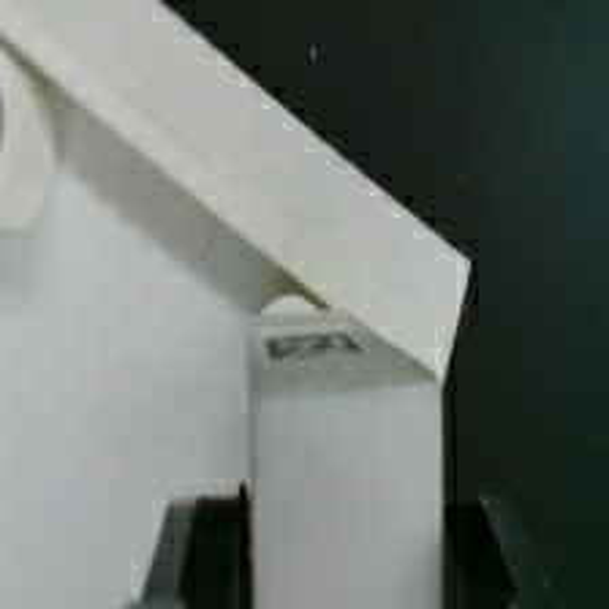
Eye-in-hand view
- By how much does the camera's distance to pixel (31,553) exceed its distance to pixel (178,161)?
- 2.3 centimetres
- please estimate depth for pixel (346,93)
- 16.8 centimetres
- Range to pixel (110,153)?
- 16.3 centimetres
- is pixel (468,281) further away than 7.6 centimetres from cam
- yes
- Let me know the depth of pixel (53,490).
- 16.2 centimetres
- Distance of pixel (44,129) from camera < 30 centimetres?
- yes
